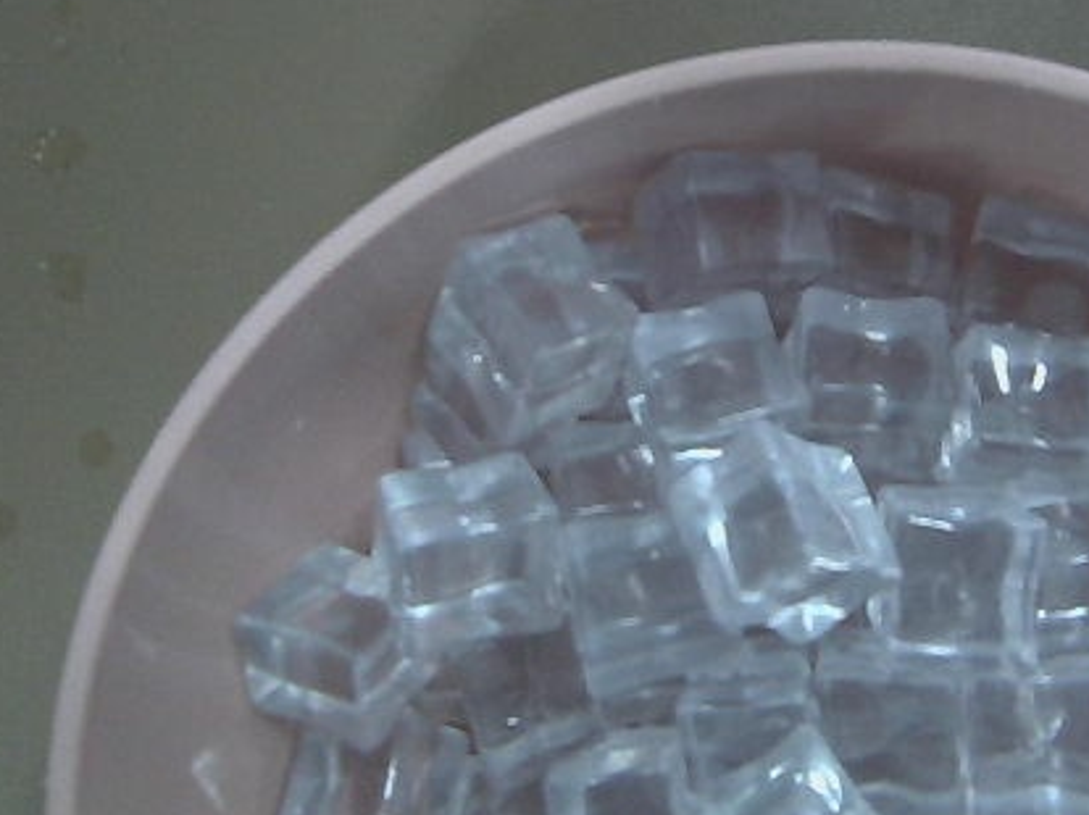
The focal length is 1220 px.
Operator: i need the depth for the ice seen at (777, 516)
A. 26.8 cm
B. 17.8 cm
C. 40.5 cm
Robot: B
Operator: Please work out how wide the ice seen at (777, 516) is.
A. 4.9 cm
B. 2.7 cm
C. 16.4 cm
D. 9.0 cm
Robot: B
